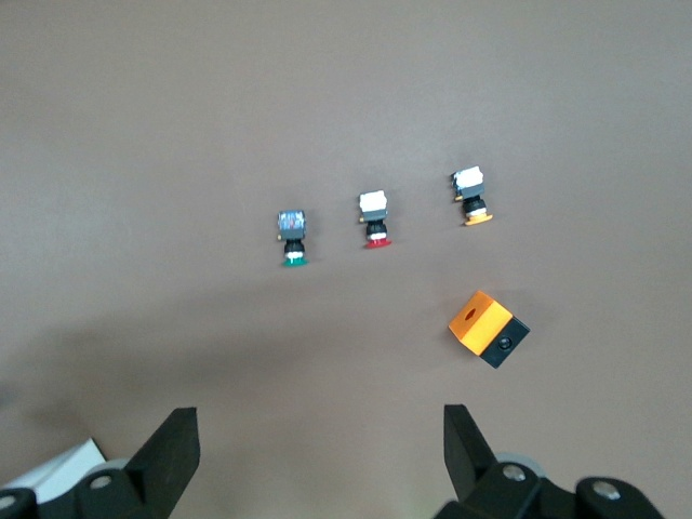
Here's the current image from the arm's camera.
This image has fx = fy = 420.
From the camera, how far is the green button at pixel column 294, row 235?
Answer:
23.1 in, roughly.
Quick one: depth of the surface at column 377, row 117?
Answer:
I'd say 23.1 in.
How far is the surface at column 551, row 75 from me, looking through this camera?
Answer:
About 22.6 in.
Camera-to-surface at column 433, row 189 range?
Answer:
Looks like 23.6 in.
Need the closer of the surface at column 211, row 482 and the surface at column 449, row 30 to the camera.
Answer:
The surface at column 449, row 30 is closest.
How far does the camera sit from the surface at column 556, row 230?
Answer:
It's roughly 23.8 in from the lens.
